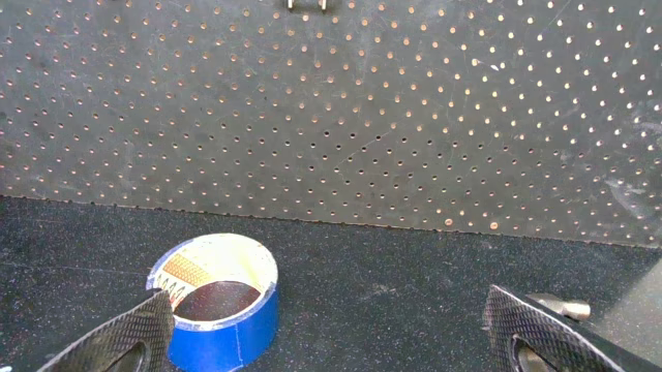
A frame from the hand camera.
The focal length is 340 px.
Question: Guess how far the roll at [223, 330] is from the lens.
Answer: ~8.2 in

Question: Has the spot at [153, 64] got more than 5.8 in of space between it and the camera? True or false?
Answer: True

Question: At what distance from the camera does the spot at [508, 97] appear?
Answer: ~12.3 in

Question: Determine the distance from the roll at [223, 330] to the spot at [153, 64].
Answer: ~9.8 in

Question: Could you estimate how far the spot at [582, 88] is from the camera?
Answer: ~12.0 in

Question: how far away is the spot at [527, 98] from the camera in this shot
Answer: ~12.3 in

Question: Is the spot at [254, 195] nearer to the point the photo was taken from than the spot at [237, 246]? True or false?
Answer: False

